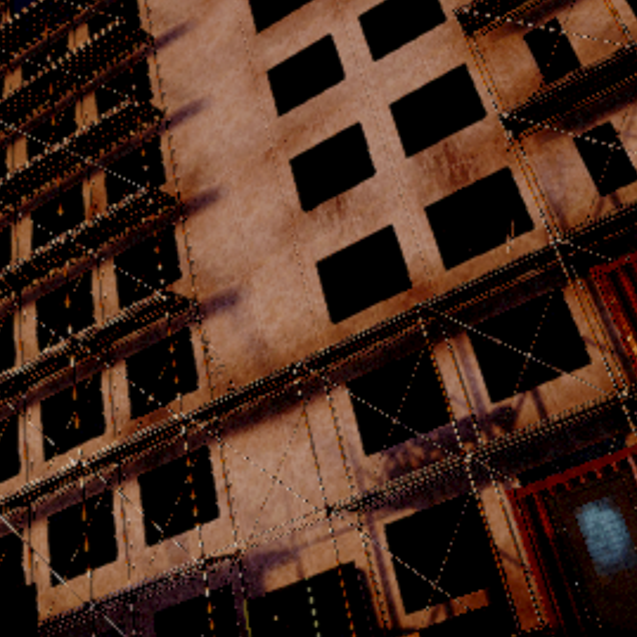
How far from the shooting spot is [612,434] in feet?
61.1

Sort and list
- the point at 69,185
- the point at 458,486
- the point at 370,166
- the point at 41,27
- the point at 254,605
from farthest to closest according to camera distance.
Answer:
1. the point at 41,27
2. the point at 69,185
3. the point at 370,166
4. the point at 254,605
5. the point at 458,486

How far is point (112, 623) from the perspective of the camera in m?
23.4

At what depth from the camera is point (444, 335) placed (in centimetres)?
2152

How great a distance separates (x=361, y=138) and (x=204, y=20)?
878 centimetres

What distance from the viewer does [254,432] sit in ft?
79.9

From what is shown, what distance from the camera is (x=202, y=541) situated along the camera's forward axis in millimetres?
22483

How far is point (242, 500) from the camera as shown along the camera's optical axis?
24094mm

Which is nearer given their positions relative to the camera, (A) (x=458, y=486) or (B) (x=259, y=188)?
(A) (x=458, y=486)

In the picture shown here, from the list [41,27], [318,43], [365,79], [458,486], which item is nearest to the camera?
[458,486]

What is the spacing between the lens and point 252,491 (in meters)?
24.0

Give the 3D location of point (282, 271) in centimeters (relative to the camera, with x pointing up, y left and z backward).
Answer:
(164, 108, -2496)

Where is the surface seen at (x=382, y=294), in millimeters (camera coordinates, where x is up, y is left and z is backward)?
(1010, -2519, -29248)

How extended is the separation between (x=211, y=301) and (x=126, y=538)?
760 centimetres

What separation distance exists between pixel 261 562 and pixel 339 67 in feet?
57.3

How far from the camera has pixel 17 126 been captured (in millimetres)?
33917

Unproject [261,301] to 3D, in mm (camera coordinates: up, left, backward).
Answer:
(667, 1751, -25184)

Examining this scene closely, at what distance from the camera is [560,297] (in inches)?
879

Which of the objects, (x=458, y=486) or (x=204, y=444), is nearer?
(x=458, y=486)

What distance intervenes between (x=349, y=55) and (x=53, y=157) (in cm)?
1266

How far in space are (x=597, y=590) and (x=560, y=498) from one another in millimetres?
1262

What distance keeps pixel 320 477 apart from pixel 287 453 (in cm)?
291

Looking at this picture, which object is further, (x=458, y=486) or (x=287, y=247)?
(x=287, y=247)
